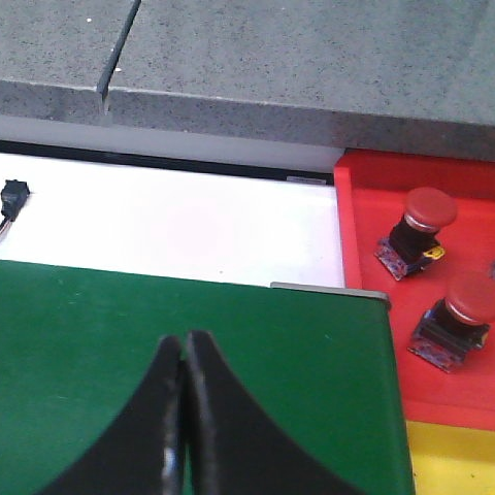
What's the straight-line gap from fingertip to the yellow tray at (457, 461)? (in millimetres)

304mm.

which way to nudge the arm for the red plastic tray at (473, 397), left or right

Right.

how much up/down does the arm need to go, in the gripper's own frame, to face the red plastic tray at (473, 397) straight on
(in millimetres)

Down by 163mm.

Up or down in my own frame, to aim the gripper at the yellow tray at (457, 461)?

Down.

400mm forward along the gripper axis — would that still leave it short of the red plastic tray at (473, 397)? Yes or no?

No.

